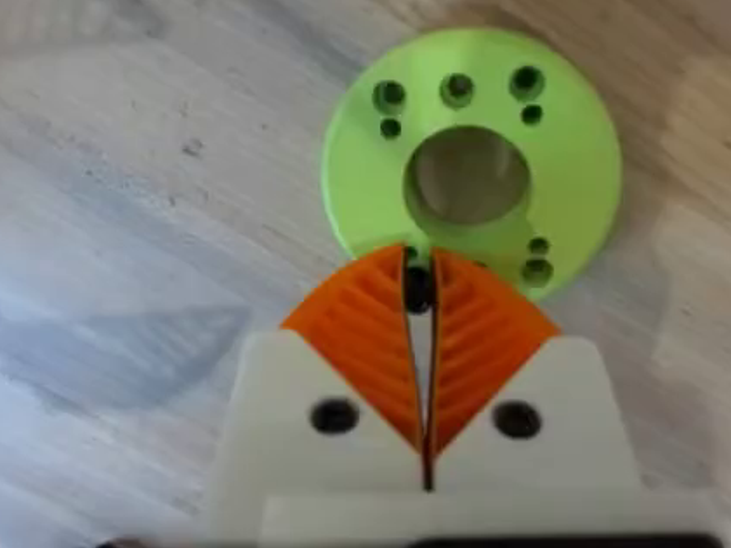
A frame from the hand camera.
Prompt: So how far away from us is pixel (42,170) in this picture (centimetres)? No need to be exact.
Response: 23 cm

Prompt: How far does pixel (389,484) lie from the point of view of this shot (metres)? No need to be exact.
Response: 0.12 m

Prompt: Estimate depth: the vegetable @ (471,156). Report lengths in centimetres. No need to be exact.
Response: 19 cm

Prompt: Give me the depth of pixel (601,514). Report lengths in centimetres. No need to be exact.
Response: 11 cm

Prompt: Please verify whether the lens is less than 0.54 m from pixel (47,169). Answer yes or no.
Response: yes

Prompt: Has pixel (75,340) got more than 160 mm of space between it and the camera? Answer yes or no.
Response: yes

